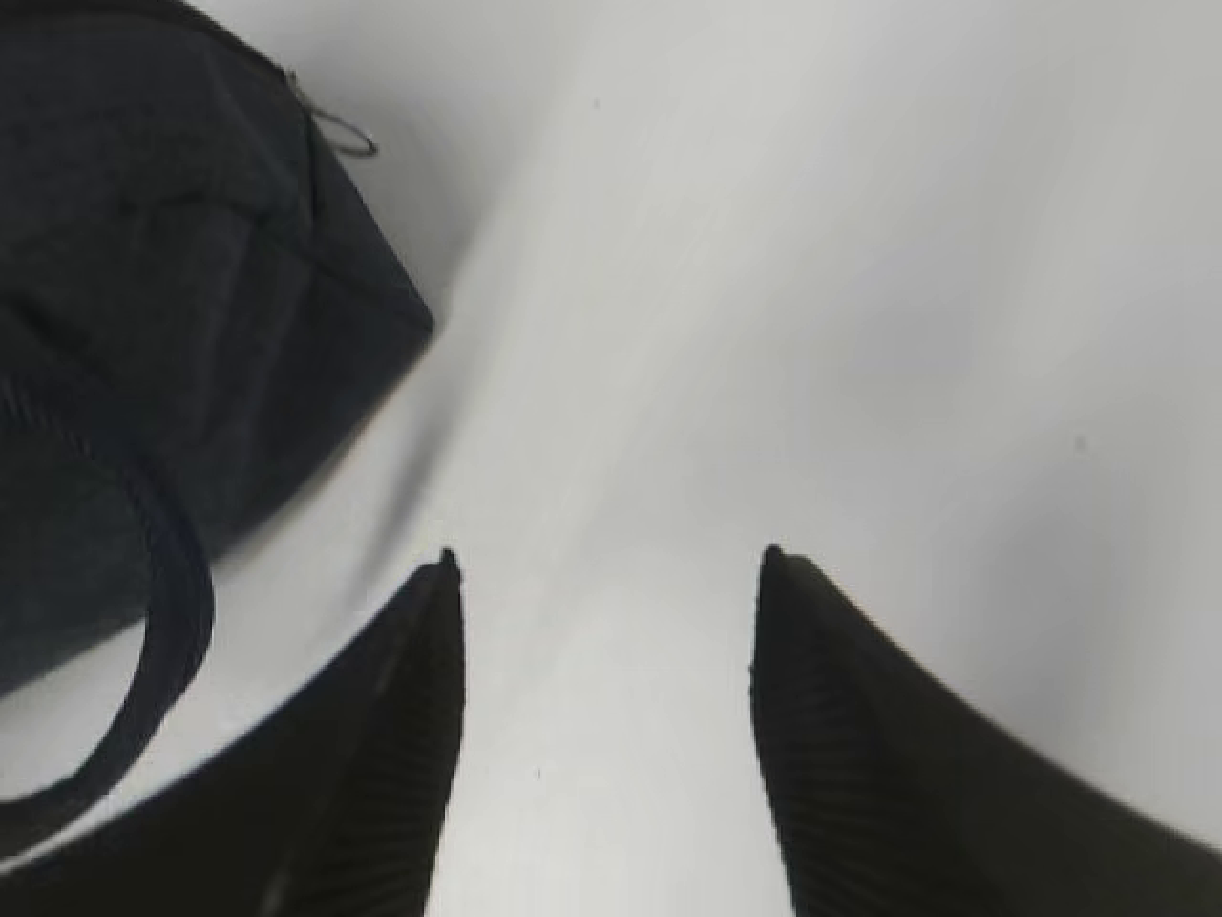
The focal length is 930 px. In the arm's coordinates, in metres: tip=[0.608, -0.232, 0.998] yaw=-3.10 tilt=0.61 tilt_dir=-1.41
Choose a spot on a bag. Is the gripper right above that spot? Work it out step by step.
Bag: at (210, 306)
Spot straight below the gripper: (644, 601)
Gap right in the image ≈ -0.102 m
Gap up in the image ≈ 0.072 m
Image right, in the arm's axes = (cos(yaw), sin(yaw)) = (cos(-3.10), sin(-3.10)) = (-0.999, -0.042)
Image up, in the arm's axes = (-sin(yaw), cos(yaw)) = (0.042, -0.999)
Move = gap right × image right + gap up × image up = -0.102 × (-0.999, -0.042) + 0.072 × (0.042, -0.999) = (0.105, -0.068) m
Goal = tip + move = (0.608, -0.232) + (0.105, -0.068) = (0.713, -0.300) m
Length of the move = √(0.105² + (-0.068)²) = 0.125 m
Lined up (within 0.02 m)? 0.125 ≥ 0.02, so no
